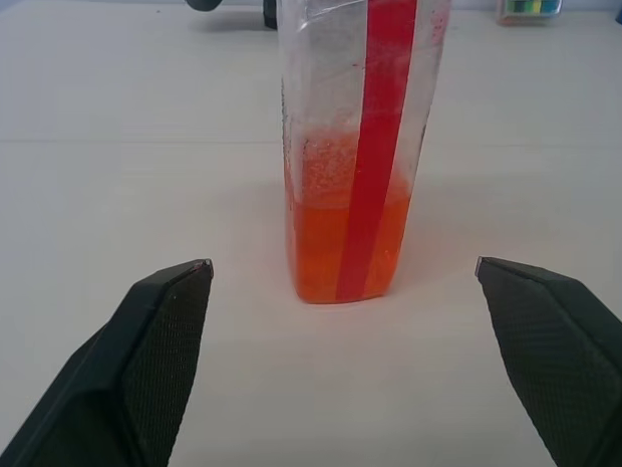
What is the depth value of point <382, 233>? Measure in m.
0.15

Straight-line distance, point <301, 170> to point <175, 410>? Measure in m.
0.08

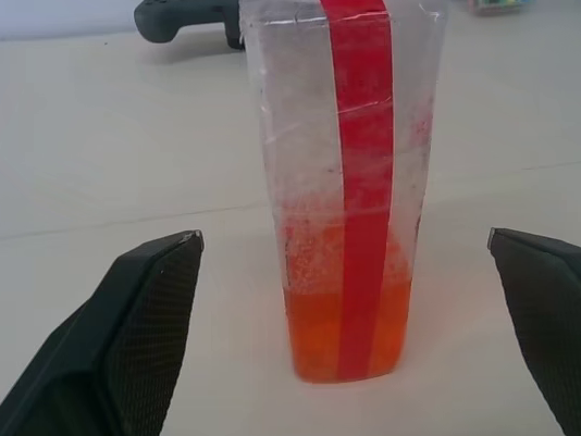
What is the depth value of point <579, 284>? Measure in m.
0.07

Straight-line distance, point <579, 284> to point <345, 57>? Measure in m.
0.06

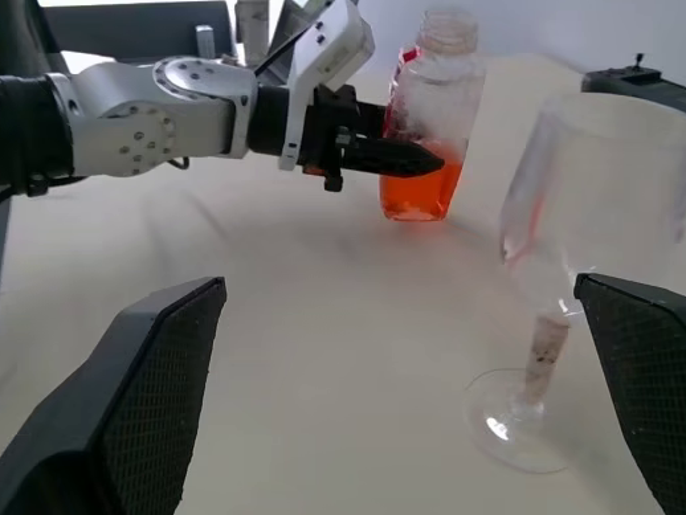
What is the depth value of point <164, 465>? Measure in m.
0.07

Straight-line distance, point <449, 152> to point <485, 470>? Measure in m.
0.23

